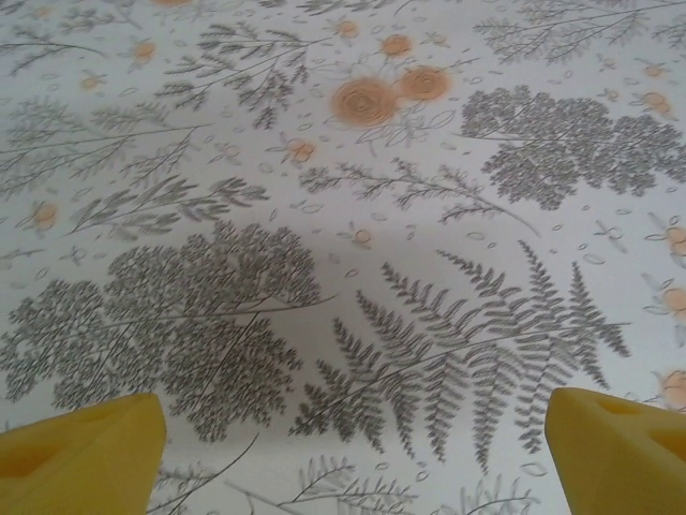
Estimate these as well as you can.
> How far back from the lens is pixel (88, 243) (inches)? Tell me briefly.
Roughly 8.7 inches.
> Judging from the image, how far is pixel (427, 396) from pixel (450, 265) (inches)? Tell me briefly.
I'd say 2.6 inches.
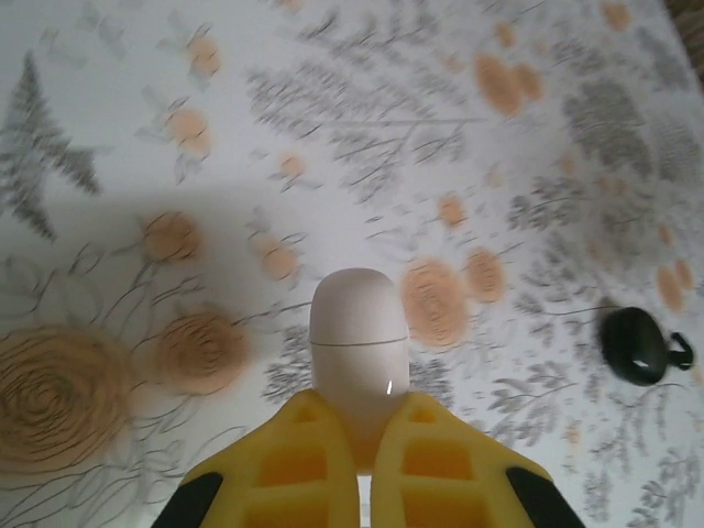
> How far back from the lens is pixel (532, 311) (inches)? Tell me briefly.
Roughly 9.4 inches.
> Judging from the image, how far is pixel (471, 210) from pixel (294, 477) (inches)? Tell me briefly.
I'd say 7.5 inches.
